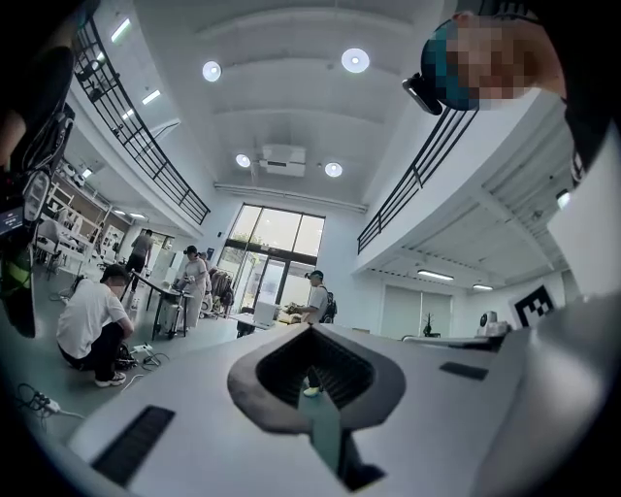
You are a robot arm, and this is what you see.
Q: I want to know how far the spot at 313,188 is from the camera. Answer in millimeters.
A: 4496 mm
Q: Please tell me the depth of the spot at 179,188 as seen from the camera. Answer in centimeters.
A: 294.7 cm
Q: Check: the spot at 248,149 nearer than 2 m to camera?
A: no
